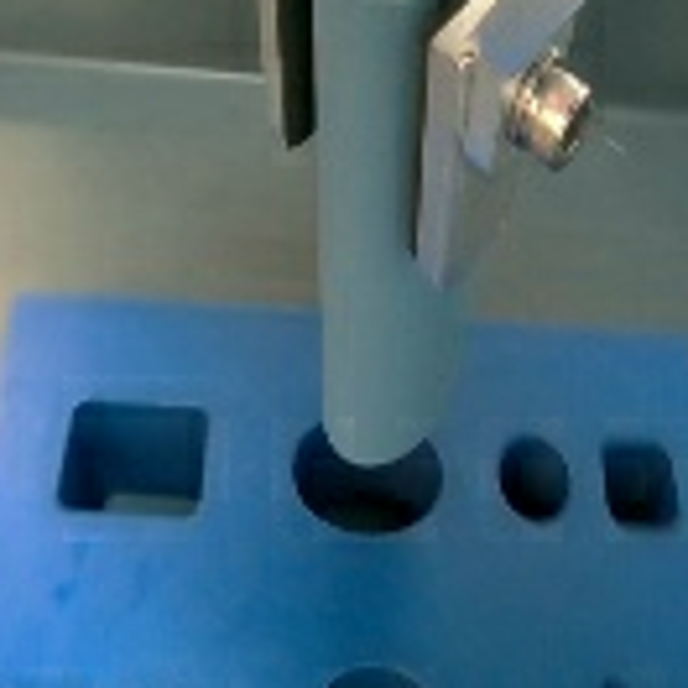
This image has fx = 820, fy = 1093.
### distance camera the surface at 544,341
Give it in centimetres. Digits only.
27.0

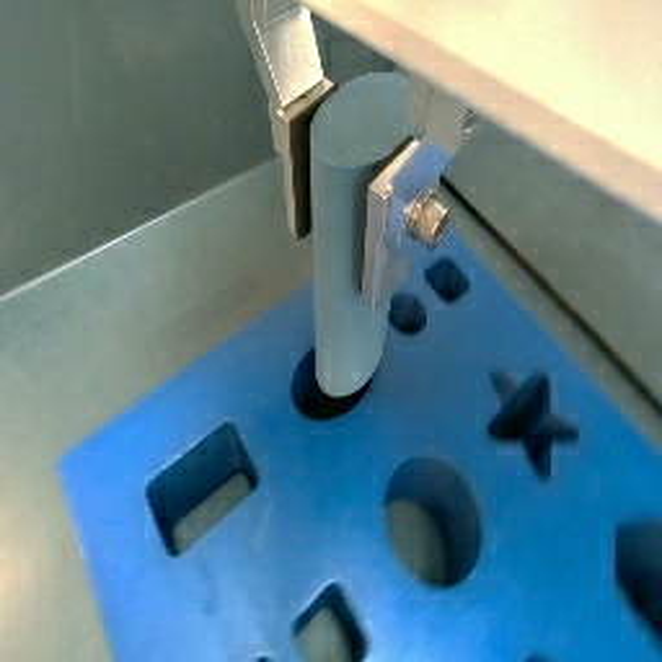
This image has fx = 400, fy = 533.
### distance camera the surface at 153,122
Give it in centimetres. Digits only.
26.6

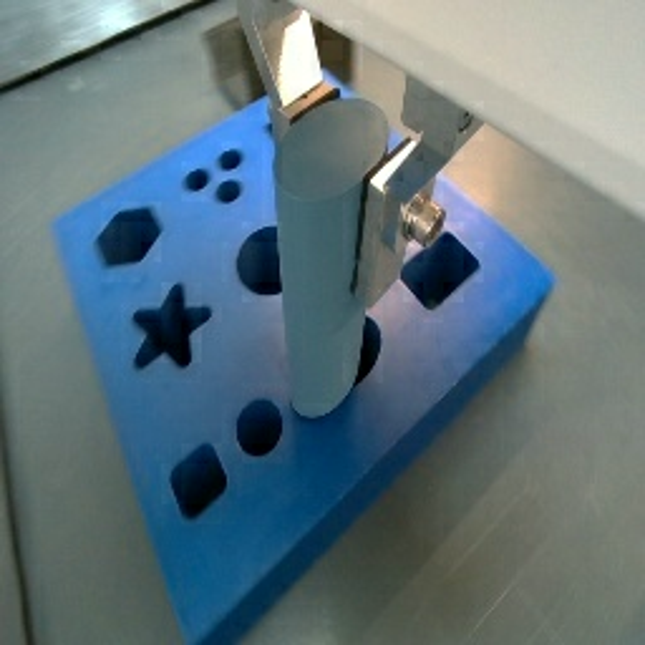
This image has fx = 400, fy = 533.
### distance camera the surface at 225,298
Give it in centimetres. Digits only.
22.6

